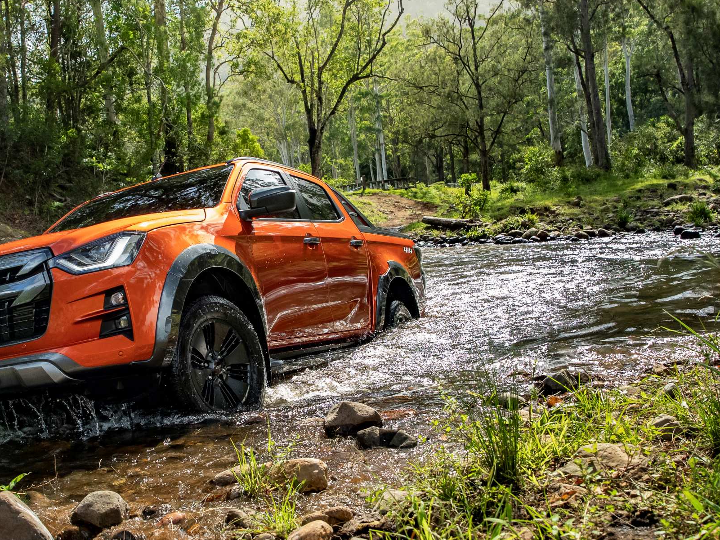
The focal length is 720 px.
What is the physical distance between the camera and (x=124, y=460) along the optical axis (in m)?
3.75

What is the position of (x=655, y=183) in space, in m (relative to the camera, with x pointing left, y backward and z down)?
(-10.22, -27.40, -3.00)

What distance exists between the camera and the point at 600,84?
59756mm

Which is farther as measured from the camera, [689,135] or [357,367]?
[689,135]

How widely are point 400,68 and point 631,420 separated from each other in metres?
48.7

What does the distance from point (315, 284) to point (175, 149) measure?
917 inches

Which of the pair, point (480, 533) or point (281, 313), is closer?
point (480, 533)

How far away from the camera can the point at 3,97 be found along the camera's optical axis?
2557 cm

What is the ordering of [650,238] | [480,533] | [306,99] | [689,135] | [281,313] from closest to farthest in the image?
[480,533] < [281,313] < [650,238] < [306,99] < [689,135]

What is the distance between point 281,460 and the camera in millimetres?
3104

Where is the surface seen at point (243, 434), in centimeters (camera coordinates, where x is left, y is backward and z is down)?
(67, -403, 94)

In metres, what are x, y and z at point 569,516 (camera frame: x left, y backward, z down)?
(-0.64, -2.33, 0.77)

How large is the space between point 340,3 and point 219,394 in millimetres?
26313

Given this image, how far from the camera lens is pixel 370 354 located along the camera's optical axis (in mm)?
6274

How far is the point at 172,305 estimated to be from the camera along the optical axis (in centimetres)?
399

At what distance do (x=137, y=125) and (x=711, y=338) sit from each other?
27522mm

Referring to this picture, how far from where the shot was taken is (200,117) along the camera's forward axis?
98.7ft

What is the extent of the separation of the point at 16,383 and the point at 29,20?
3404cm

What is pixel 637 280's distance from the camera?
1020 cm

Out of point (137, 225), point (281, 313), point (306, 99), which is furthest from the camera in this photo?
point (306, 99)

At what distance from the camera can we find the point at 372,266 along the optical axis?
671 centimetres

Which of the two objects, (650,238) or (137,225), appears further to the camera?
(650,238)

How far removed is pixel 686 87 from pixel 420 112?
16.4 m
